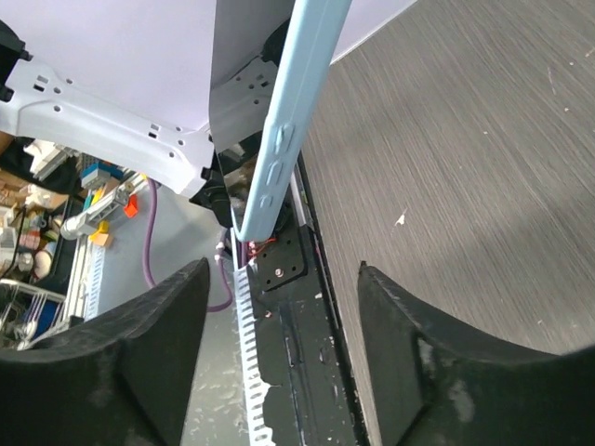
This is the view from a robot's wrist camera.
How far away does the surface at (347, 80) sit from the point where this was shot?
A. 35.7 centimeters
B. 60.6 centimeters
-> B.
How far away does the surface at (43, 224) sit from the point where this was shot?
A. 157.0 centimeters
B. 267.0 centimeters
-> B.
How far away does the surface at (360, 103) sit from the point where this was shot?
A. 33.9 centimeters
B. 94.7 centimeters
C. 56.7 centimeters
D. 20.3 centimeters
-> C.
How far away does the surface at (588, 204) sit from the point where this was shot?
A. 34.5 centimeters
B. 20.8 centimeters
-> A.
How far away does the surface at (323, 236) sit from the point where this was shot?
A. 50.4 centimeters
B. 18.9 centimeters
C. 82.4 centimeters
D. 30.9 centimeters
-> A.
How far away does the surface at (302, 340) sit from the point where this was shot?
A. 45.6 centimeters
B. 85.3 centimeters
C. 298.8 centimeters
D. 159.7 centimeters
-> A.
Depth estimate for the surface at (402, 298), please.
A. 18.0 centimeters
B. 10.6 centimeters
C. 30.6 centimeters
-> B.
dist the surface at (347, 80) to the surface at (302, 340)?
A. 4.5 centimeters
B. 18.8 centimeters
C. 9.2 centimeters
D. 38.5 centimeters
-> D.
